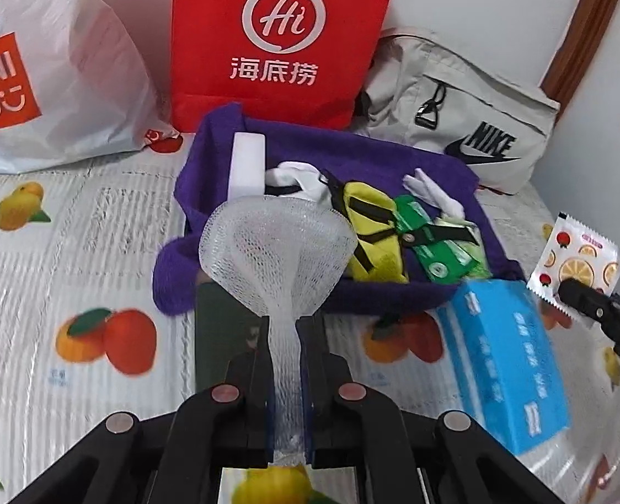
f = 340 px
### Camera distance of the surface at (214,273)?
around 13.8 cm

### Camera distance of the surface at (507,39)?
around 45.9 cm

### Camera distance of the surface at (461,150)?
around 41.8 cm

